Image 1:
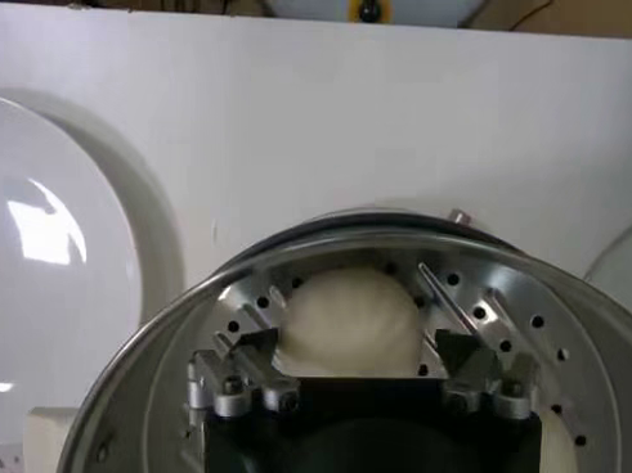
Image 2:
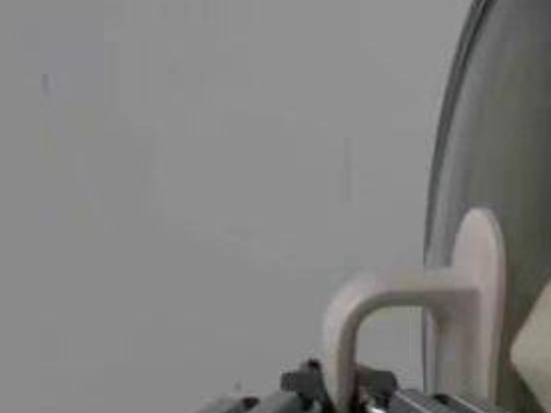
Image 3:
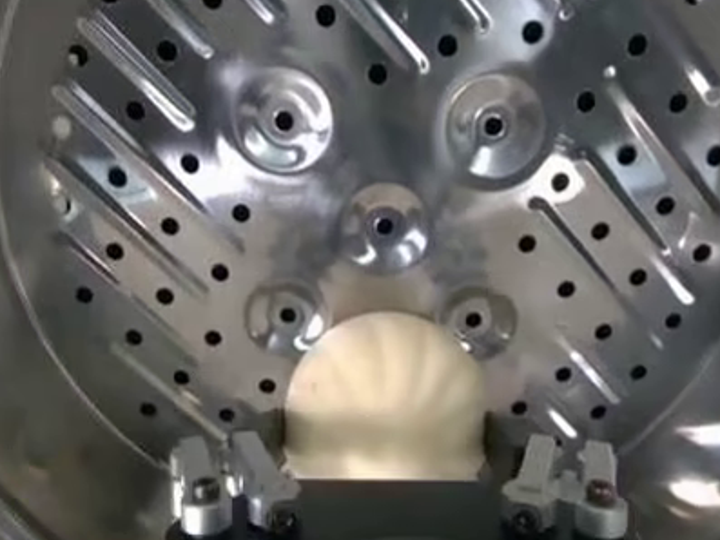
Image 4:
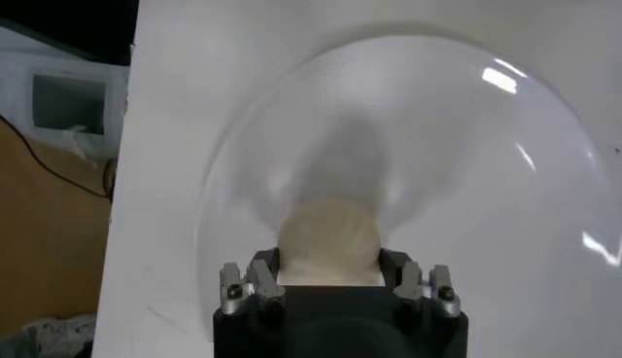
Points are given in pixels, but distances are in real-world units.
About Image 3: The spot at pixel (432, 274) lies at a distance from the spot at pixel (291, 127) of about 0.074 m.
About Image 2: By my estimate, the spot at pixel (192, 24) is 0.481 m from the camera.
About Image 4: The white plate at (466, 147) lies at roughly 0.255 m from the camera.
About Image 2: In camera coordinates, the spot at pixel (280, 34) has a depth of 0.483 m.
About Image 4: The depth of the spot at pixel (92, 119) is 0.758 m.
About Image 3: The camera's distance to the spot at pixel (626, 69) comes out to 0.198 m.
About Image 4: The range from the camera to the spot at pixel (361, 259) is 0.217 m.
